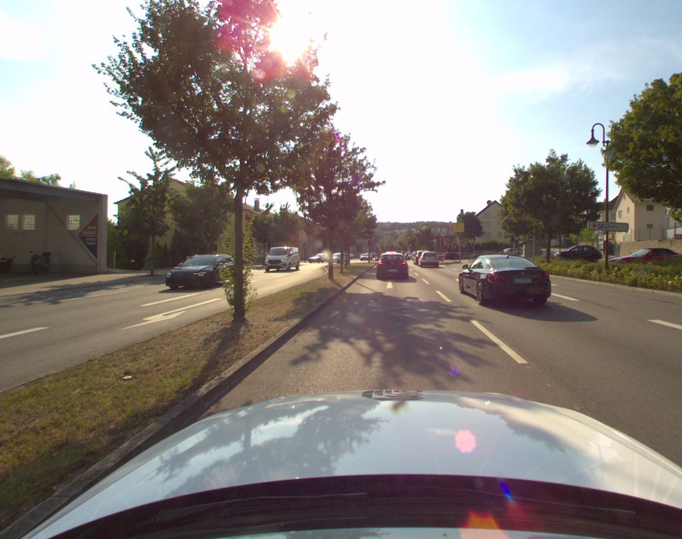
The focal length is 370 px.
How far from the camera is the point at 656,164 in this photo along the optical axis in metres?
13.0

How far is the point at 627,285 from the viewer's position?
491 inches

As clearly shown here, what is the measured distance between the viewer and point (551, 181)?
2173 cm

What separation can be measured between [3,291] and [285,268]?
56.3 ft

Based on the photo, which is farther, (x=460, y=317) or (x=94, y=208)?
(x=94, y=208)

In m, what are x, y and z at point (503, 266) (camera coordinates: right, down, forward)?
(4.49, -0.09, 9.75)

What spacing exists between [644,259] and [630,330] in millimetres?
12684

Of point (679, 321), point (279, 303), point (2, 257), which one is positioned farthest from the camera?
point (2, 257)

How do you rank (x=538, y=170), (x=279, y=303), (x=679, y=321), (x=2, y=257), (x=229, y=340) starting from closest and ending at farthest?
(x=229, y=340), (x=679, y=321), (x=279, y=303), (x=538, y=170), (x=2, y=257)

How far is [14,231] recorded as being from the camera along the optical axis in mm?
28136

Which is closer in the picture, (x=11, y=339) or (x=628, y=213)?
(x=11, y=339)

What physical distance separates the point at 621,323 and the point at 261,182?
7.70 meters

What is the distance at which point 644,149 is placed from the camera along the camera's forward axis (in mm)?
12018

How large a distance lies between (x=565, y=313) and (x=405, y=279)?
11.5m

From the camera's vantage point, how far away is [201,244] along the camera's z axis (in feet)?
137

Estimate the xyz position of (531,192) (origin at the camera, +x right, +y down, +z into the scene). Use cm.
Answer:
(1255, -496, 2271)

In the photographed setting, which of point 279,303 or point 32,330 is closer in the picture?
point 32,330

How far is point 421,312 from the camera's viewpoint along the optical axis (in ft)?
30.2

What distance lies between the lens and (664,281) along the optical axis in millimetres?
12455

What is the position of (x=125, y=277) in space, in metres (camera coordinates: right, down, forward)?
(-13.03, 0.43, 24.91)

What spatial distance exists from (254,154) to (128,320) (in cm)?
546

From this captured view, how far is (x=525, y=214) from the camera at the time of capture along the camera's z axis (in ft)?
84.8

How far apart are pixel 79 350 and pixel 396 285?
11857 mm
